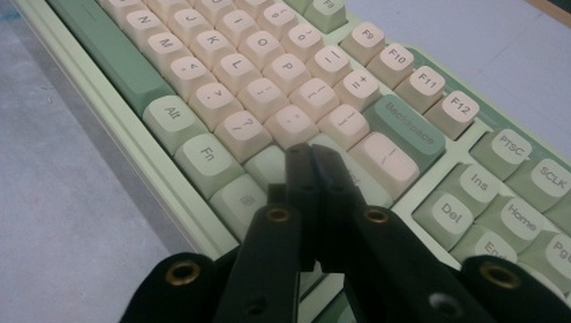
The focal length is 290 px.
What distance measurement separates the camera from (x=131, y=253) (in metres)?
0.113

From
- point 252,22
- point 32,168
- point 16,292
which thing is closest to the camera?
point 16,292

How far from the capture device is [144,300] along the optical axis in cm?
5.2

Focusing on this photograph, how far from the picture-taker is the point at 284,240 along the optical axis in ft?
0.206

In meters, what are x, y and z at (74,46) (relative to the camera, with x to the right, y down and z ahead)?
(-0.096, -0.053, 0.133)

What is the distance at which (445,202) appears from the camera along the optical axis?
0.371 ft

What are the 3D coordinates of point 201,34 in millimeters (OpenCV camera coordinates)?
(-40, -60, 139)

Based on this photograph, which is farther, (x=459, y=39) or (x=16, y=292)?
(x=459, y=39)

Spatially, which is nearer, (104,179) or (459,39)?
(104,179)

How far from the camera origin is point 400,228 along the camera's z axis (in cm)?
6.6

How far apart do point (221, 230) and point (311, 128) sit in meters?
0.054

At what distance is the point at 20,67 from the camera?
0.147m

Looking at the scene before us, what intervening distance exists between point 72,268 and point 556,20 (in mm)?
419

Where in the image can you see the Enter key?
(364, 181)

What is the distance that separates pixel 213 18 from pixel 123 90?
0.194ft

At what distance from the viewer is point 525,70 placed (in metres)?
0.229

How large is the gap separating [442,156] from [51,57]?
0.202 metres

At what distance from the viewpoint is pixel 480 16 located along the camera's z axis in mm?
259
